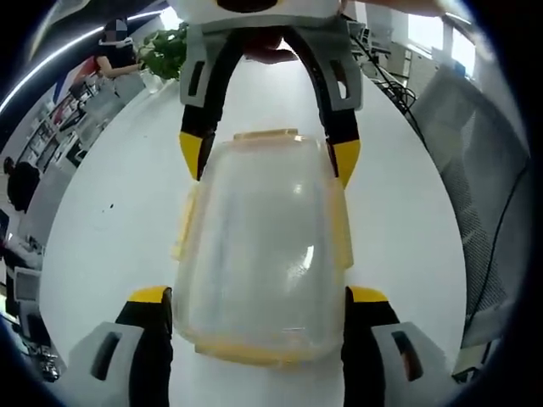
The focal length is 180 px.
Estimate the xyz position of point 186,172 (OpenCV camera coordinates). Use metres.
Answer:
(-0.130, -0.053, 0.265)

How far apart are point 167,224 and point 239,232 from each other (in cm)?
12.4

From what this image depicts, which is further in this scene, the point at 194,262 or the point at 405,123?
the point at 405,123

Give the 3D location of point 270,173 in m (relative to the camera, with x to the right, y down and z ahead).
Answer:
(0.003, -0.035, 0.192)

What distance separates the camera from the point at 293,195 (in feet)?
0.58

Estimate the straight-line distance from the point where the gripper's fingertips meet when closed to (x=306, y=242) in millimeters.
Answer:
52

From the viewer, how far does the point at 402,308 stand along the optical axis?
119 millimetres

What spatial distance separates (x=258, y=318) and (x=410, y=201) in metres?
0.21

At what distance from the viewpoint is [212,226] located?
6.93 inches

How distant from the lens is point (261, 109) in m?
0.31

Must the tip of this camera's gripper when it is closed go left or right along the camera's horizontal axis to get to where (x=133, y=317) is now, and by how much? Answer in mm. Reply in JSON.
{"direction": "left", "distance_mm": 65}

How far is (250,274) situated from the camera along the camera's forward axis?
0.15m

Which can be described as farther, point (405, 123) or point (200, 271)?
point (405, 123)

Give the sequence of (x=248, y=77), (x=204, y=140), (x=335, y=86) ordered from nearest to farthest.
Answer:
(x=335, y=86), (x=204, y=140), (x=248, y=77)

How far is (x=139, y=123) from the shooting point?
470 mm

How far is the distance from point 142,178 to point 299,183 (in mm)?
300

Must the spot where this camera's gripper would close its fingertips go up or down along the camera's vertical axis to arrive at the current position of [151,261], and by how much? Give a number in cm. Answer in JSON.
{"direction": "down", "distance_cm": 2.6}

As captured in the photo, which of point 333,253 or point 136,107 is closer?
point 333,253

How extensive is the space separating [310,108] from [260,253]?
0.885 ft

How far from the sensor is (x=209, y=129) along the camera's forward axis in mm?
130

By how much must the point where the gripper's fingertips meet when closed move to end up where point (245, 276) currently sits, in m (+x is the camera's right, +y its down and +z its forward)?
(-0.017, 0.013, 0.026)

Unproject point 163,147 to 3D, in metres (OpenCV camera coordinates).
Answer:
(-0.223, -0.126, 0.326)

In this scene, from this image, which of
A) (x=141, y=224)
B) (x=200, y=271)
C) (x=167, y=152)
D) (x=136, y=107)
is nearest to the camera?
(x=200, y=271)

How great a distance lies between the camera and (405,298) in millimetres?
123

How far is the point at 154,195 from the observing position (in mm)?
257

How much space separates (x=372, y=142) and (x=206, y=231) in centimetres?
25.4

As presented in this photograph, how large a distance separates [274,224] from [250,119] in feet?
0.72
